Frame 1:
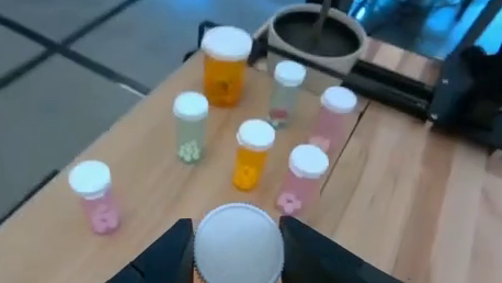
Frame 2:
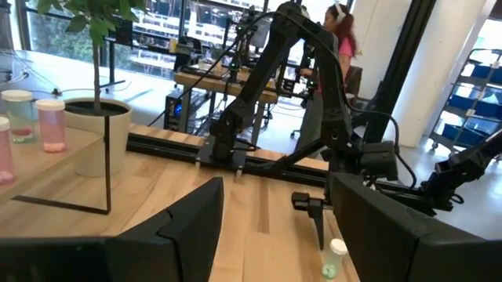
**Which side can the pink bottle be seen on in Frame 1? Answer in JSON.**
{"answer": "left"}

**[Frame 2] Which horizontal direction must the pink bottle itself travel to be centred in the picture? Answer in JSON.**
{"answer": "right"}

